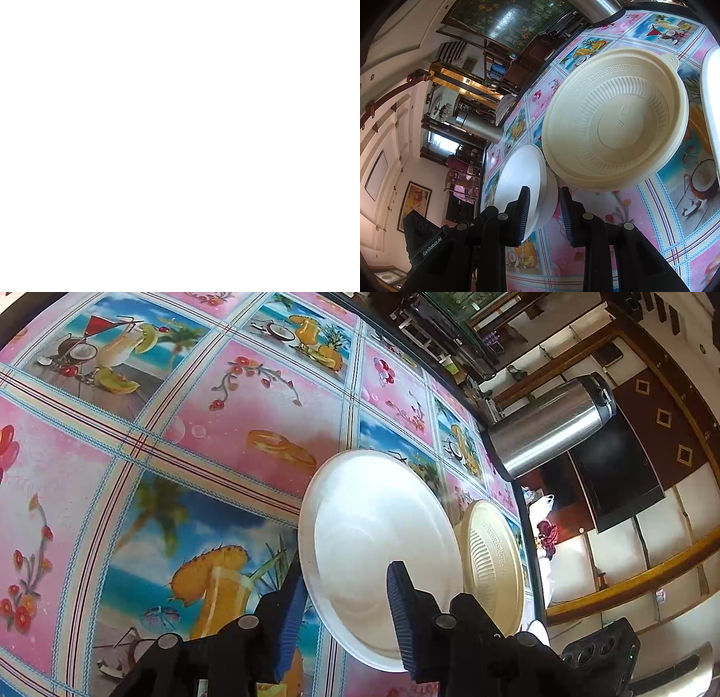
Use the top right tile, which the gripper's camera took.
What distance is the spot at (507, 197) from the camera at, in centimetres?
20.3 cm.
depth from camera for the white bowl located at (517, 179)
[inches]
It's 7.9 in away.
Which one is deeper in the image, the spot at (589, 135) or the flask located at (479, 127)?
The flask located at (479, 127) is farther.
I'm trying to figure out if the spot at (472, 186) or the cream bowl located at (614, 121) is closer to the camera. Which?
Closer: the cream bowl located at (614, 121)
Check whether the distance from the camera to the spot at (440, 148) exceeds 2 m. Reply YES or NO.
YES.
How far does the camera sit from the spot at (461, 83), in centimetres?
Looks like 244.2 cm.
